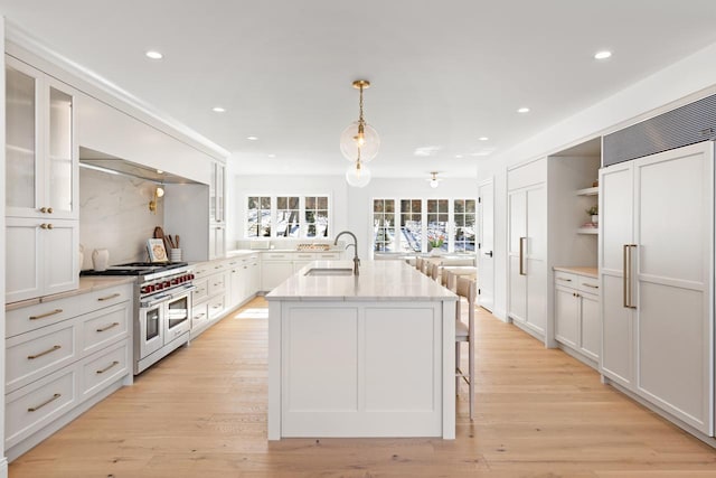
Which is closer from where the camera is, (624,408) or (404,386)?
(404,386)

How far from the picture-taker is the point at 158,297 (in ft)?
12.2

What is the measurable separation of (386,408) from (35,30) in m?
2.97

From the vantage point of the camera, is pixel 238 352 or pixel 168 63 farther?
pixel 238 352

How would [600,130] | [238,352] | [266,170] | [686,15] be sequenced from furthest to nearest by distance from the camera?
[266,170] > [238,352] > [600,130] > [686,15]

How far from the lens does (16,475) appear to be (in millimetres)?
2150

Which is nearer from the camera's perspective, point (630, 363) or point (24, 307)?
point (24, 307)

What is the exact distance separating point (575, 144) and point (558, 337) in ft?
6.43

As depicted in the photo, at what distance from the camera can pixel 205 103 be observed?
3793 mm

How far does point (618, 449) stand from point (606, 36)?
2.39 meters

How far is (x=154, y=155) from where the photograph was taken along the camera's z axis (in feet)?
13.3

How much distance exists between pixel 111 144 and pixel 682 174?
13.3 ft

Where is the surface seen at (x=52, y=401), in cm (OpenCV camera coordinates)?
(-184, 98, 253)

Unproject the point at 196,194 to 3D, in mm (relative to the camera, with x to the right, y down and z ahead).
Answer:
(-2082, -576, 5410)

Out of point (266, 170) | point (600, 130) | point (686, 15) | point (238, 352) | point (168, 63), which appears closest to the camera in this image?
point (686, 15)

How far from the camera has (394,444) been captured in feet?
7.92

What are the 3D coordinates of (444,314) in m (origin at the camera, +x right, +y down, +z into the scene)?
(0.51, 0.44, 2.47)

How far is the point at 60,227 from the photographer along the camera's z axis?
107 inches

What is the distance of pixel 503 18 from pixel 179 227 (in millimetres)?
4509

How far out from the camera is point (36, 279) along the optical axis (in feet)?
8.14

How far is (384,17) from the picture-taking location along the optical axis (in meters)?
2.25

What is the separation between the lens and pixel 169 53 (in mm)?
2695

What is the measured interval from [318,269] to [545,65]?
2.67 m
